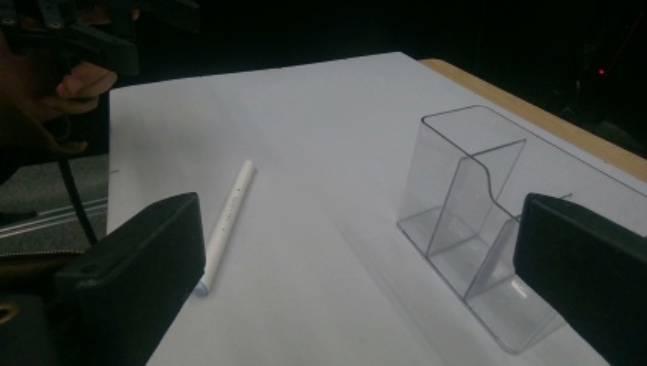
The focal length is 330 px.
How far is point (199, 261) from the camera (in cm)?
8.4
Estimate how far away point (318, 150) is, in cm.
37.2
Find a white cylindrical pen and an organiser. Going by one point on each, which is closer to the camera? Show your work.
White cylindrical pen: at (217, 244), depth ≈ 24.9 cm
Organiser: at (447, 218), depth ≈ 22.3 cm
Comparison: 22.3 < 24.9
Answer: organiser
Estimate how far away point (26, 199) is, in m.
1.239
